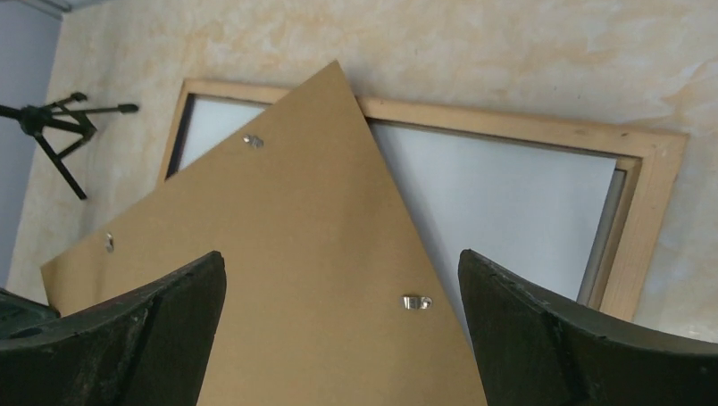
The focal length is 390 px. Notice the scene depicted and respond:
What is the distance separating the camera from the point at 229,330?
32.9 cm

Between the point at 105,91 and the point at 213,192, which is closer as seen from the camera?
the point at 213,192

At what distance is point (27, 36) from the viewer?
0.680 metres

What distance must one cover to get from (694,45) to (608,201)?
9.2 cm

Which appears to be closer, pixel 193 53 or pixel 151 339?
pixel 151 339

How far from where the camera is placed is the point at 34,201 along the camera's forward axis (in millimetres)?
646

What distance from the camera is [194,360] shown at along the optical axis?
4.50 inches

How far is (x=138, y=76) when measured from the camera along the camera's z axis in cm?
51.2

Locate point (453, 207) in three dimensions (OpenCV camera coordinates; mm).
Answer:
(64, 3, 264)

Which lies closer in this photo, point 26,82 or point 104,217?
point 104,217

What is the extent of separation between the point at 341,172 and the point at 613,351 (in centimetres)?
24.2

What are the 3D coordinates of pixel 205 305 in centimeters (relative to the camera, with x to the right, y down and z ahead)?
(-5.0, 3.3, 12.3)

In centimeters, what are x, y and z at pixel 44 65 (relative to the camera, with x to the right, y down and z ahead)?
(-58.9, -25.7, 70.3)

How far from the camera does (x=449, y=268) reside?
26.0cm

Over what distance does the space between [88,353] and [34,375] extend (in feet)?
0.040

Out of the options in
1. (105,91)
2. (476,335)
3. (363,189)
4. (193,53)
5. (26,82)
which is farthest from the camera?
(26,82)

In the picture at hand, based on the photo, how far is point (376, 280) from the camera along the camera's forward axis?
0.270 metres

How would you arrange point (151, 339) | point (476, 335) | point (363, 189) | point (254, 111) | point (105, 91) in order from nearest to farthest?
1. point (151, 339)
2. point (476, 335)
3. point (363, 189)
4. point (254, 111)
5. point (105, 91)

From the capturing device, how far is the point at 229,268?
335 mm

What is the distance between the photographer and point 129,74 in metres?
0.526

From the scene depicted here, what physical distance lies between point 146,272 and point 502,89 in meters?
0.355

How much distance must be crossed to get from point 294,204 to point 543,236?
0.182 m
